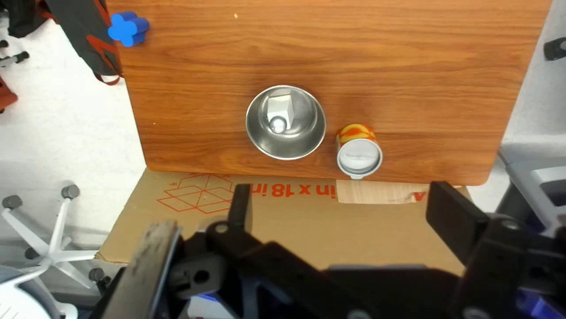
1. Does the shiny knob seen at 277,125 appear deeper in the image than the steel bowl seen at 285,148?
a: Yes b: No
b
2. Is the blue flower-shaped block seen at 127,28 at a shallower depth than point 271,258?
a: Yes b: No
b
3. Looking at this photo, would you say point 537,95 is nearer to the camera than point 203,26?
a: No b: Yes
a
4. Depth reading at point 528,27?
a: 60.0 inches b: 16.7 inches c: 113.7 inches d: 31.7 inches
b
5. Point 334,186 vs point 513,30: is the first one nearer the camera?
a: Yes b: No
b
6. need distance point 203,26 to the blue flower-shaped block seen at 127,28
a: 1.9 inches b: 3.9 inches c: 0.9 inches d: 8.1 inches
b
